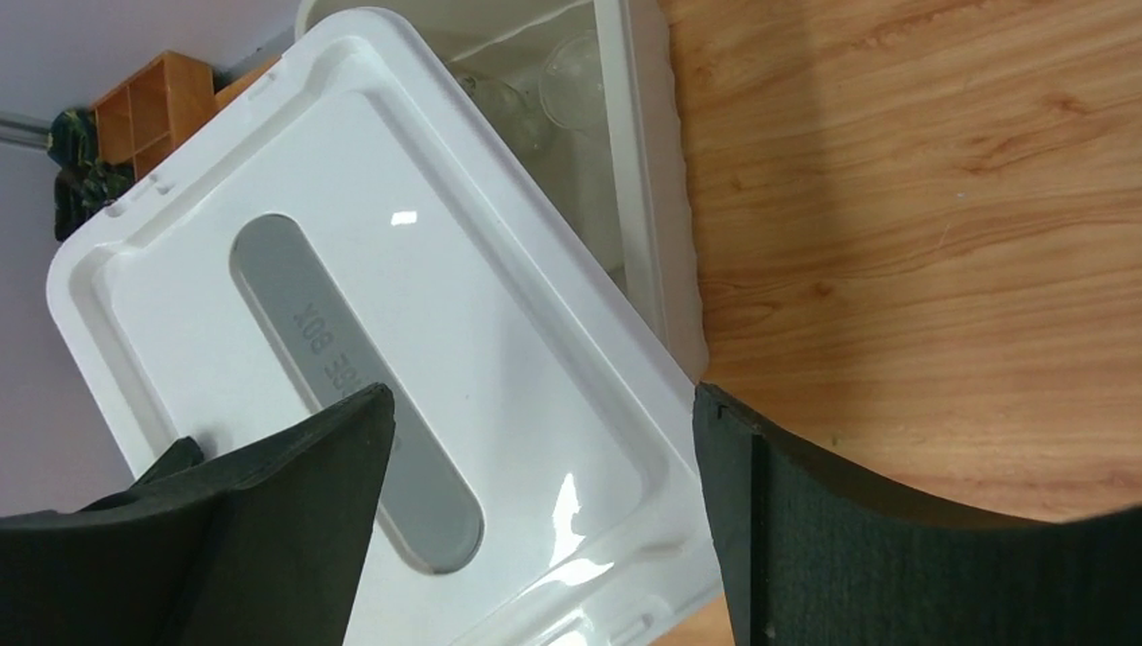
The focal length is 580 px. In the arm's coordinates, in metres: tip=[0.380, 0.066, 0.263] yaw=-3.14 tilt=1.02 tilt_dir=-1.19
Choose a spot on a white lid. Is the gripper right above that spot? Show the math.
White lid: at (338, 252)
Going straight down, the gripper lands at: (650, 381)
Error right in the image ≈ -0.122 m
Error up in the image ≈ 0.051 m
Image right, in the arm's axes = (cos(yaw), sin(yaw)) = (cos(-3.14), sin(-3.14)) = (-1.000, -0.002)
Image up, in the arm's axes = (-sin(yaw), cos(yaw)) = (0.002, -1.000)
Move = error right * image right + error up * image up = -0.122 * (-1.000, -0.002) + 0.051 * (0.002, -1.000) = (0.122, -0.051) m
New position = tip + move = (0.380, 0.066) + (0.122, -0.051) = (0.502, 0.015) m
Length of the move = sqrt(0.122^2 + (-0.051)^2) = 0.132 m
Lined up (within 0.02 m)? 0.132 >= 0.02, so no
